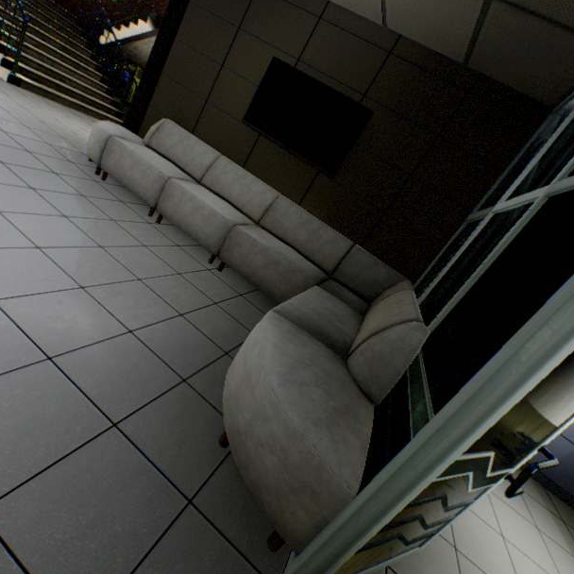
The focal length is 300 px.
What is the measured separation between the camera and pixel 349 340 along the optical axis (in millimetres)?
2261

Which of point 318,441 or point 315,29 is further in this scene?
point 315,29

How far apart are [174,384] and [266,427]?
31.3 inches

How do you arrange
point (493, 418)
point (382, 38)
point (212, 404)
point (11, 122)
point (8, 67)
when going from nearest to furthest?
point (493, 418) → point (212, 404) → point (382, 38) → point (11, 122) → point (8, 67)

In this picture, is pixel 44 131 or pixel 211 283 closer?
pixel 211 283

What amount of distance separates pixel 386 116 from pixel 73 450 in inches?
161

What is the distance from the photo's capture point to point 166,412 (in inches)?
65.7

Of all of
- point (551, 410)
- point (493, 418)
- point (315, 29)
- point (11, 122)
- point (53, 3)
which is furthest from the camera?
point (53, 3)

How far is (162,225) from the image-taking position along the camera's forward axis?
12.8 feet

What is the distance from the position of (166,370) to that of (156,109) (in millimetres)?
4434

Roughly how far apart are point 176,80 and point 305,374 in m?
4.88

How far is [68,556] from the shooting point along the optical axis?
1.02 m

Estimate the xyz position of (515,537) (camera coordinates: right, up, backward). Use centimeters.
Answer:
(182, -199, -241)

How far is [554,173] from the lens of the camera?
171 cm

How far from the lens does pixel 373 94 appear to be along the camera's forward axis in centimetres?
357

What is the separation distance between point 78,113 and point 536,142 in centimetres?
845

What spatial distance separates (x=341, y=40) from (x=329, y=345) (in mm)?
3741

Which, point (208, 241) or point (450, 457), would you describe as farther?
point (208, 241)

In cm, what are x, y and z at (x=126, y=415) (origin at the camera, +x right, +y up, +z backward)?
(-80, -65, -153)

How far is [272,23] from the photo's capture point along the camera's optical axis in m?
3.86

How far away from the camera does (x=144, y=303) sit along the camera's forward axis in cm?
236

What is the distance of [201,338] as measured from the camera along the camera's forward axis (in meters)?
2.38

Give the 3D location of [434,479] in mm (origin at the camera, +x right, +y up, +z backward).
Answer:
(474, -616, -973)
